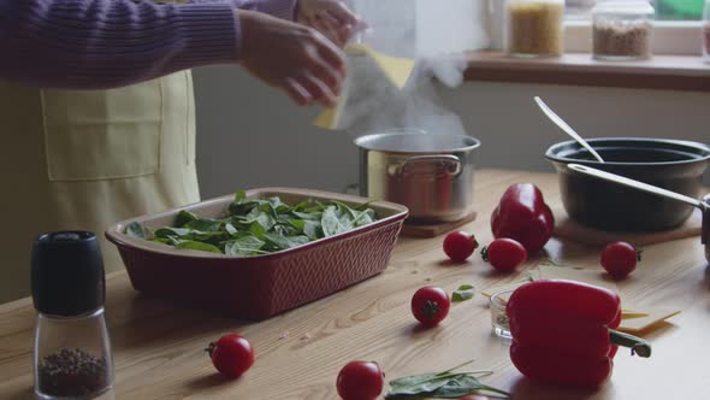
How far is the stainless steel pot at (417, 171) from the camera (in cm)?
158.2
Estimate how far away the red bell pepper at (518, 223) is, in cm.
148.4
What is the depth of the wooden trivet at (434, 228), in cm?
158.4
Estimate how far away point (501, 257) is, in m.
1.354
